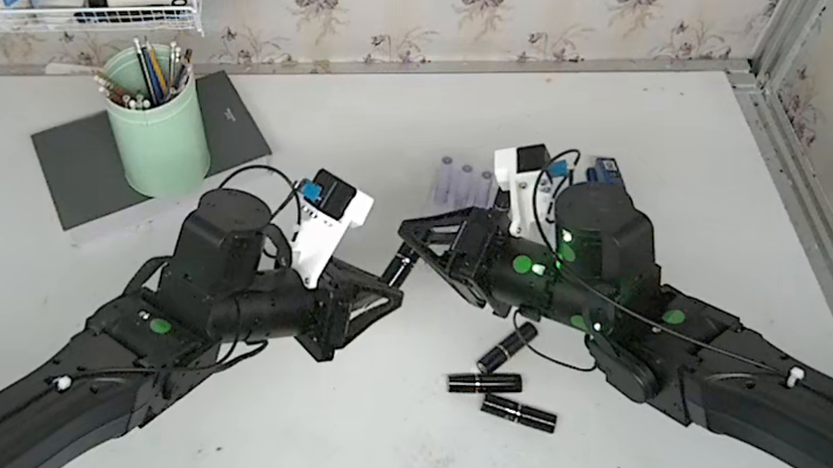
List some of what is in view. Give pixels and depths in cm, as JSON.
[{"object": "green pen cup", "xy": [155, 105], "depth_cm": 92.0}]
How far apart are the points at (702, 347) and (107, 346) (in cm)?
40.2
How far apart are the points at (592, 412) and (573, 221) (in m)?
0.377
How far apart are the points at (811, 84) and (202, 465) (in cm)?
95.0
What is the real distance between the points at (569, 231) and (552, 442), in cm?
36.1
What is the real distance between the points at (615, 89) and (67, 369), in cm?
91.4
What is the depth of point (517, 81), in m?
1.231
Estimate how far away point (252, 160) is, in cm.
107.8
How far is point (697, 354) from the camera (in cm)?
57.9
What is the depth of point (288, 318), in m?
0.692
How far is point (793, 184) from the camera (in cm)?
112.6
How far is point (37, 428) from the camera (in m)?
0.504
